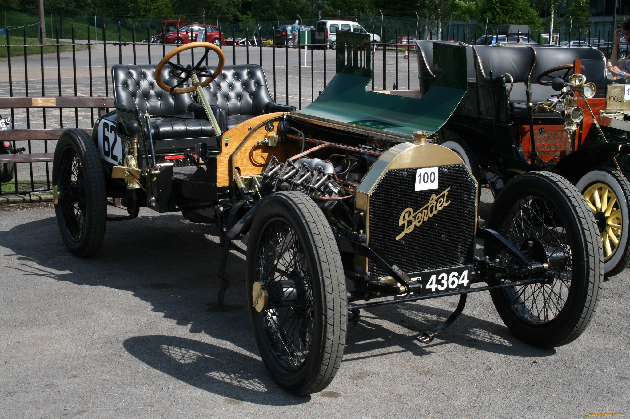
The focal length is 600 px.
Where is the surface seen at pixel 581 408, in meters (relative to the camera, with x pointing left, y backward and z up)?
(-1.29, -2.91, -0.96)

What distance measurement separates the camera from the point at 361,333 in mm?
3773

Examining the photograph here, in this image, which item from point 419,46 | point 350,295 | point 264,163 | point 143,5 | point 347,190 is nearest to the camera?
point 350,295

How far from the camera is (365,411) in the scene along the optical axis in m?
2.87

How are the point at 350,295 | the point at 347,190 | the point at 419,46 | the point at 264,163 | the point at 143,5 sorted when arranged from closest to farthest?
the point at 350,295
the point at 347,190
the point at 264,163
the point at 419,46
the point at 143,5

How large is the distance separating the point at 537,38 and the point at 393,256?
23.1 m

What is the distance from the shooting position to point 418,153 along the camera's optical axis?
10.3 ft

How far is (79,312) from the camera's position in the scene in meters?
4.04

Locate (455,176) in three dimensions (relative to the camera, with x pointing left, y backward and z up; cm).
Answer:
(-75, -324, 18)

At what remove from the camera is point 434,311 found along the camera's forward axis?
4184mm

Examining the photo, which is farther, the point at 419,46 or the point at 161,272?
the point at 419,46

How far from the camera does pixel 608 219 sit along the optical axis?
4.80 m

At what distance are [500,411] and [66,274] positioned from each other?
3.46 metres

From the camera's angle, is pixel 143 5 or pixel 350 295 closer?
pixel 350 295

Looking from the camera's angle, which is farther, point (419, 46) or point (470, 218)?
point (419, 46)

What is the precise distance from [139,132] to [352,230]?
7.34 feet

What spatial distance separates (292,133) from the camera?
4.53 meters

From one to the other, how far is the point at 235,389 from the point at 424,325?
143 centimetres

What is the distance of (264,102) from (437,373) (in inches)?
159

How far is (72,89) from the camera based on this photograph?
661 inches

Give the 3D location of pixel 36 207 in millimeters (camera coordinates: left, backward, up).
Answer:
(3142, -6789, 28)

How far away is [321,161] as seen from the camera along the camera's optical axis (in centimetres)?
375

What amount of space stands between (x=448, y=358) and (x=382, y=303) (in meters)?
0.69
